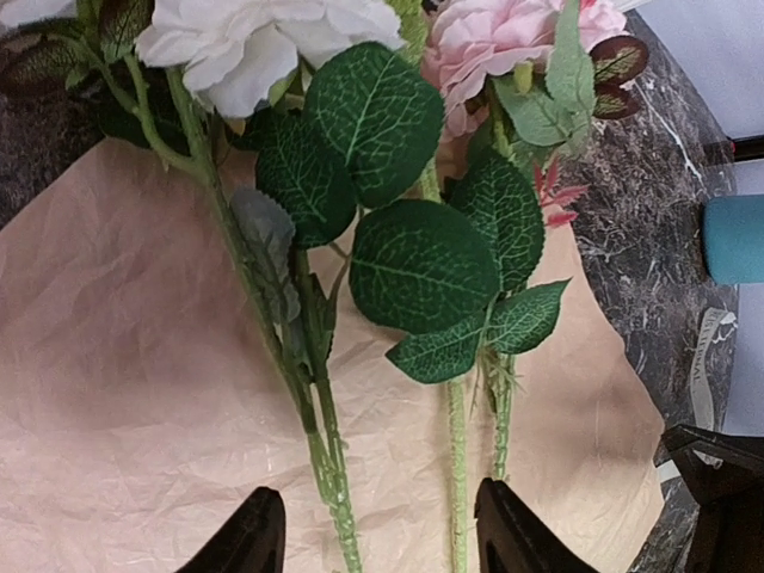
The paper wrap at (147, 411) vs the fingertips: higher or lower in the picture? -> higher
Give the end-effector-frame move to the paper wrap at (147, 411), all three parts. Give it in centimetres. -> left: 7.6 centimeters; up: 0.3 centimeters; forward: 2.7 centimeters
